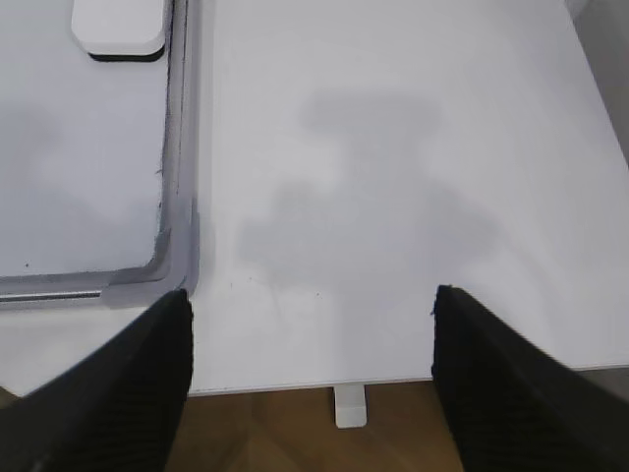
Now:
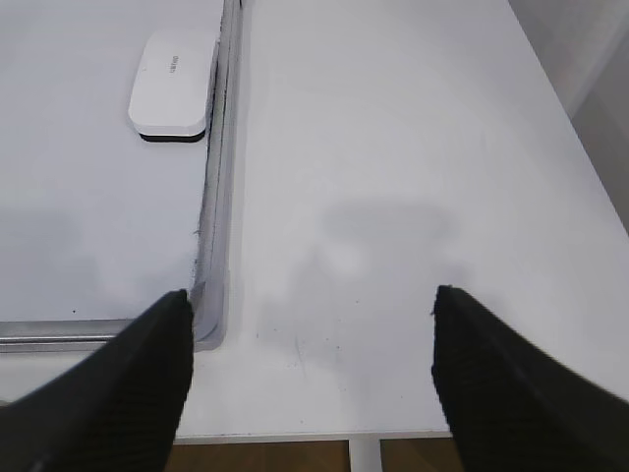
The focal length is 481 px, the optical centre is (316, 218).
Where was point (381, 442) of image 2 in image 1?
[366, 386]
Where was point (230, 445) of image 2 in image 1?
[208, 399]
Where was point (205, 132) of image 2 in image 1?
[165, 49]
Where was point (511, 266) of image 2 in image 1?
[506, 200]
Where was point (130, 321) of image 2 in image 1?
[91, 273]
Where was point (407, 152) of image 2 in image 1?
[396, 71]
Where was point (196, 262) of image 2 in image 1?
[160, 206]
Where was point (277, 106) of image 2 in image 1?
[247, 15]
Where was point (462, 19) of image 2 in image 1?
out of view
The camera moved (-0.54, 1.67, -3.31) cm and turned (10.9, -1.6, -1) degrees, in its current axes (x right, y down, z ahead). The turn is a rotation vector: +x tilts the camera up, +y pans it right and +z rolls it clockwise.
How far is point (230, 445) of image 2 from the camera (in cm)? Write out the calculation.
In image 1: (208, 399)
Lens distortion: small
Corrected for the turn = (208, 399) rotated by (-10.9, 1.6, 1) degrees = (208, 509)
Disparity in y = 509 - 445 = 64 px
Pixels from centre = 509 - 218 = 291 px
Depth = (focal length * move down - pixels from centre * move ahead) / disparity = (481 * 1.67 - 291 * (-3.31)) / 64 = (803.27 - (-963.21)) / 64 = 1766.48 / 64 = 27.6 cm
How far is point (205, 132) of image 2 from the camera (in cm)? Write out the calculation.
In image 1: (165, 49)
Lens distortion: small
Corrected for the turn = (165, 49) rotated by (-10.9, 1.6, 1) degrees = (188, 145)
Disparity in x = 188 - 205 = -17 px
Pixels from centre = 188 - 316 = -128 px
Depth = (focal length * move right - pixels from centre * move ahead) / disparity = (481 * (-0.54) - (-128) * (-3.31)) / (-17) = (-259.74 - 423.68) / (-17) = -683.42 / (-17) = 40.2 cm
